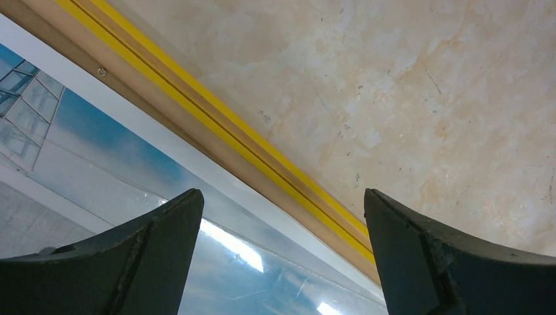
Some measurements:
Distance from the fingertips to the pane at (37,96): 6.1 in.
